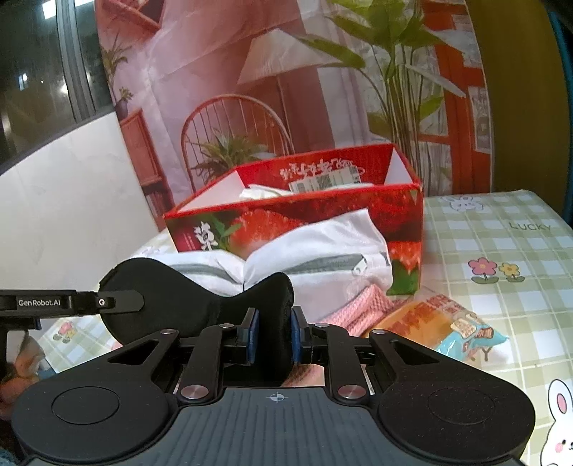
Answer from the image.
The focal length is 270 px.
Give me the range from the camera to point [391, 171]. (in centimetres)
approximately 37.9 centimetres

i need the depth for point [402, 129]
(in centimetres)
approximately 51.0 centimetres

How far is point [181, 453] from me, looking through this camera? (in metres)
approximately 0.037 metres

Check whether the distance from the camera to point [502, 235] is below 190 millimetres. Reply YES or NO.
NO

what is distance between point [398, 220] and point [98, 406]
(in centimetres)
approximately 25.5 centimetres

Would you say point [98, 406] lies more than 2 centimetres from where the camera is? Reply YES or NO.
YES

